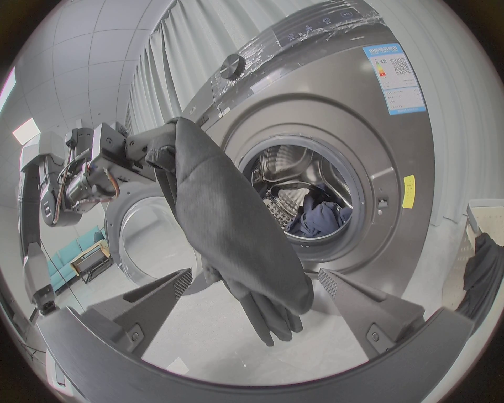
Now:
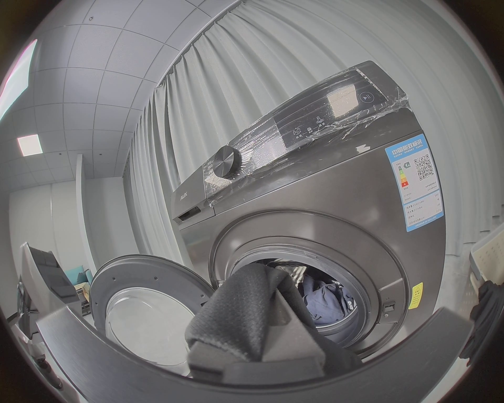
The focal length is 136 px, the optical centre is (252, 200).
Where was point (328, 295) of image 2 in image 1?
[326, 210]
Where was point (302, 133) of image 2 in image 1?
[294, 36]
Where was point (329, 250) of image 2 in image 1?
[322, 133]
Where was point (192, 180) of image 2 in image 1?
[200, 93]
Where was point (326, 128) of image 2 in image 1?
[313, 32]
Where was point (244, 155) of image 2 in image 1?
[247, 60]
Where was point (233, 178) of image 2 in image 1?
[238, 79]
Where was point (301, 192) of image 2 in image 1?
[295, 80]
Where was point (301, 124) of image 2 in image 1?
[294, 31]
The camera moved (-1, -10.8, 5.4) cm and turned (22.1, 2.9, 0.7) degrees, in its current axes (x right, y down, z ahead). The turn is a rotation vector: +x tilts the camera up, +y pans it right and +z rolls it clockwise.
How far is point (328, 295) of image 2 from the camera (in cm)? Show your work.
Match in image 1: (326, 210)
Lens distortion: too large to triangulate
Depth by eye ≈ 33.0 cm
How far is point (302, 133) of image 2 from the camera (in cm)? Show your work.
Match in image 1: (294, 36)
Lens distortion: too large to triangulate
Depth by eye ≈ 16.6 cm
